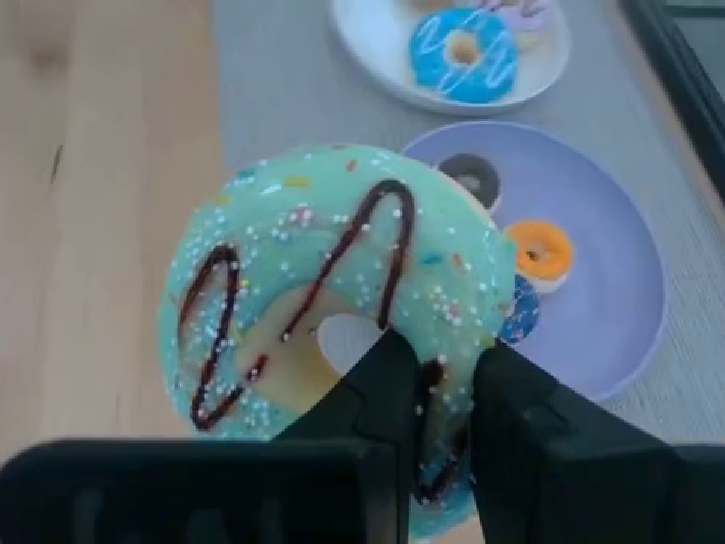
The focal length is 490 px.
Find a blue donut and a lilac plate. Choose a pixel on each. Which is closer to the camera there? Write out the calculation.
Blue donut: pixel (478, 83), depth ≈ 35.1 cm
Lilac plate: pixel (591, 340), depth ≈ 31.0 cm
Comparison: 31.0 < 35.1
Closer: lilac plate
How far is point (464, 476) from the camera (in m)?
0.091
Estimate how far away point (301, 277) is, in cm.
9.6
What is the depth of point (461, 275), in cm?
9.0
